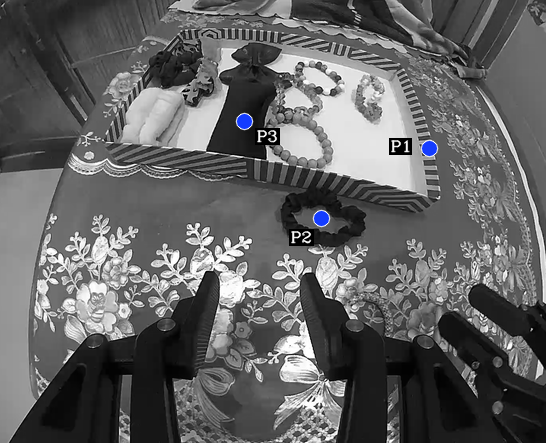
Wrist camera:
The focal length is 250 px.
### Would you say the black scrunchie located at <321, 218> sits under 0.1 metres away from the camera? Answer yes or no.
No.

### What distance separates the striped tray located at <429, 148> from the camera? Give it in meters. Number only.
0.216

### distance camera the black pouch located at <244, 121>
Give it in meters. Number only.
0.210

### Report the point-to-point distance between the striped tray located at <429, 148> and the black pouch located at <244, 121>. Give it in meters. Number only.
0.195

